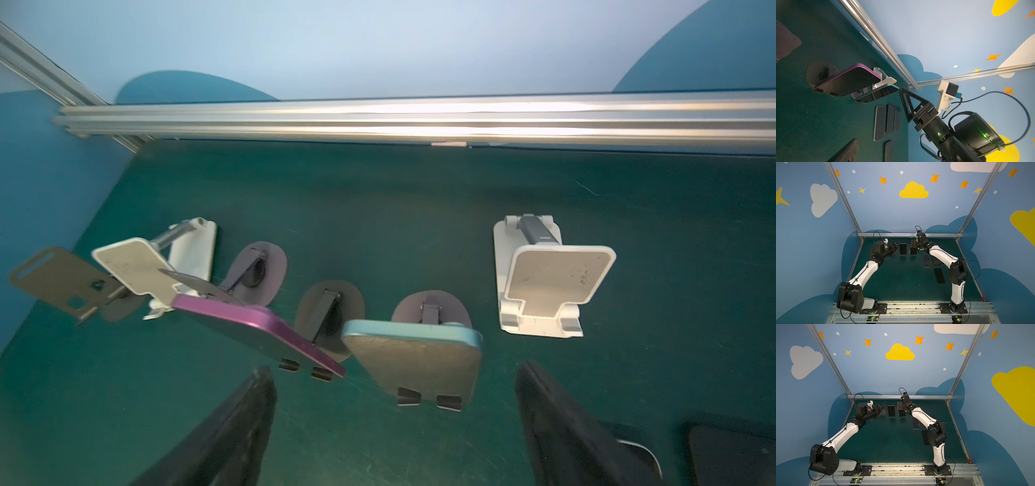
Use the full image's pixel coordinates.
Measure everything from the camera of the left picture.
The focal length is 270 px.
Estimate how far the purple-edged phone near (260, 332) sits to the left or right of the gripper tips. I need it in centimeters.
Left 7cm
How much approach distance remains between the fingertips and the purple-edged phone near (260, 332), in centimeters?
Roughly 5cm
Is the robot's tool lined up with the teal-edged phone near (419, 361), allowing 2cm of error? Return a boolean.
False
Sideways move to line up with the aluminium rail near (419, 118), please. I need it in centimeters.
Right 3cm
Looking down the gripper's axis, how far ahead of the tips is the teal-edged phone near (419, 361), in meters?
Roughly 0.04m
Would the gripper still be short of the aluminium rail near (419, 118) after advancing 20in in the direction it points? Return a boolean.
False
